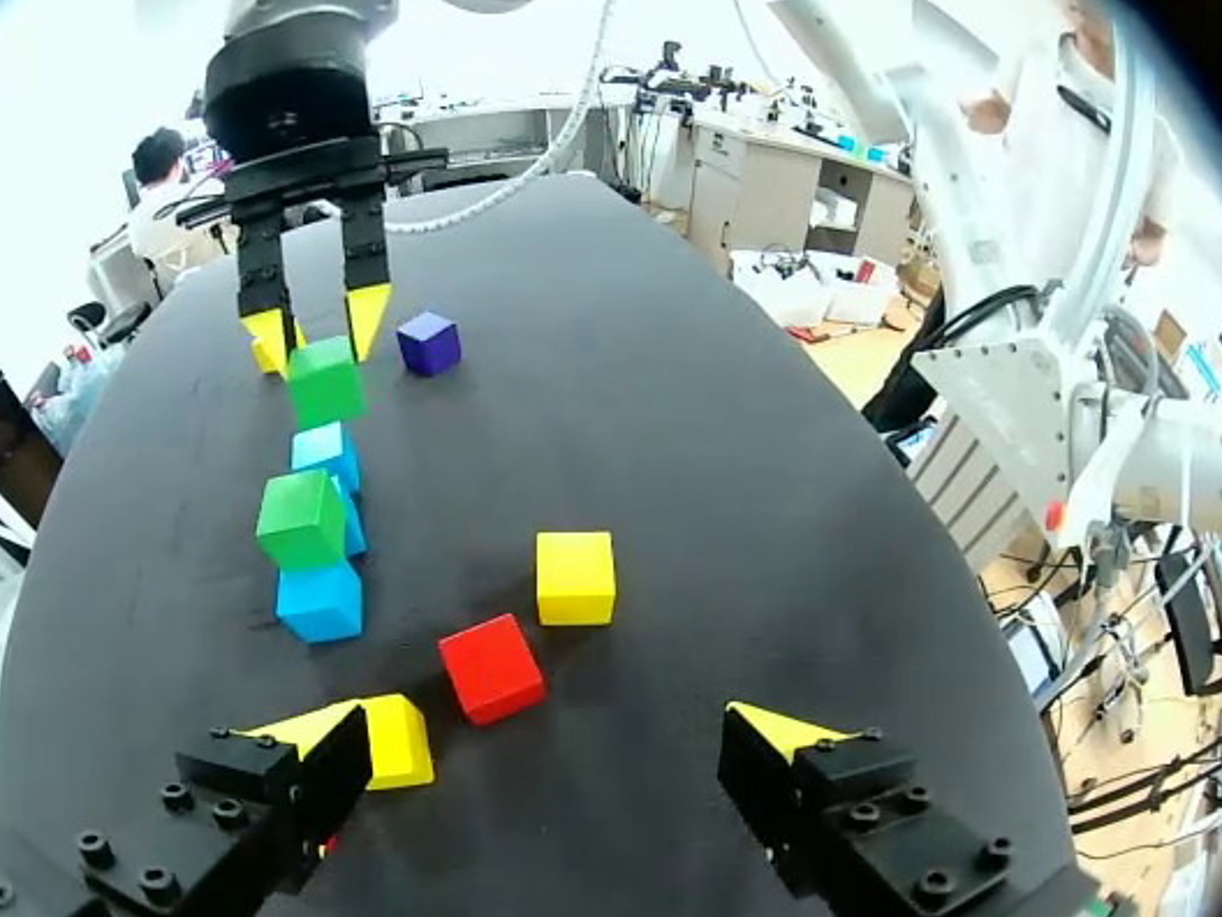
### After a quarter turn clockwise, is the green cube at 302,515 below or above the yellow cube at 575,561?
above

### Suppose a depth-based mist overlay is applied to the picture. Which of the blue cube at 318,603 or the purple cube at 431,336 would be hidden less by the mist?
the blue cube

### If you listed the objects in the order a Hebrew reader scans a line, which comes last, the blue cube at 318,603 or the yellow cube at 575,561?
the blue cube

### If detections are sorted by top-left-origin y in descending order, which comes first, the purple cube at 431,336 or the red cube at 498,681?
the red cube

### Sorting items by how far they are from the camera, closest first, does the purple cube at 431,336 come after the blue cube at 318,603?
yes

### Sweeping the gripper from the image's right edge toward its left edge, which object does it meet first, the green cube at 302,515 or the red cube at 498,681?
the red cube

